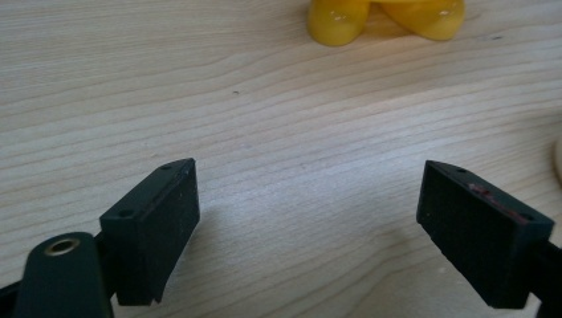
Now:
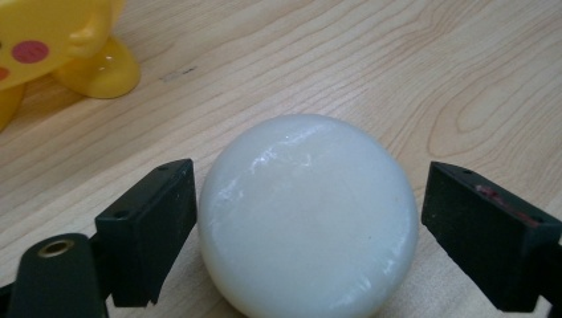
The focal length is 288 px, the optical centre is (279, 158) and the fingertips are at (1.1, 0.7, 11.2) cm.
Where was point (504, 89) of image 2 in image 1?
out of view
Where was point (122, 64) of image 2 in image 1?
[459, 13]
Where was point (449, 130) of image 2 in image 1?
out of view
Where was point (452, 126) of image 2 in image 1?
out of view
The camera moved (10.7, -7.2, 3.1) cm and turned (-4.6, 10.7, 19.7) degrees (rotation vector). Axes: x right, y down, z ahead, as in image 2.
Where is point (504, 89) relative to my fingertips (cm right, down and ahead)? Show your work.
Same point in image 1: out of view, so can't triangulate
Depth by eye ≈ 14.9 cm
Right of the camera ≈ 11.8 cm
Down from the camera ≈ -3.6 cm
From the fingertips = (right, down, depth) - fingertips = (11.8, -3.6, 14.9) - (1.1, 0.7, 11.2) = (10.7, -4.3, 3.7) cm
Between the fingers? no
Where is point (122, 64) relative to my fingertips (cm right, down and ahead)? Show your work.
Same point in image 1: (459, 13)
Lens distortion: small
Corrected for the turn = (459, 13) rotated by (4.6, -10.7, -19.7) degrees = (340, -47)
Parallax in x = 340 - 122 = 218 px
Pixels from centre = 340 - 279 = 61 px
Depth = (focal length · move right - pixels from centre · move ahead) / parallax = (288 · 10.7 - 61 · 3.1) / 218 = (3081.6 - 189.1) / 218 = 2892.5 / 218 = 13.3 cm
Right of the camera = (x - centre x) · depth / focal length = (122 - 279) · 13.3 / 288 = -7.3 cm
Down from the camera = (y - centre y) · depth / focal length = (64 - 158) · 13.3 / 288 = -4.3 cm
From the fingertips = (right, down, depth) - fingertips = (-7.3, -4.3, 13.3) - (1.1, 0.7, 11.2) = (-8.4, -5.0, 2.1) cm
Between the fingers? no
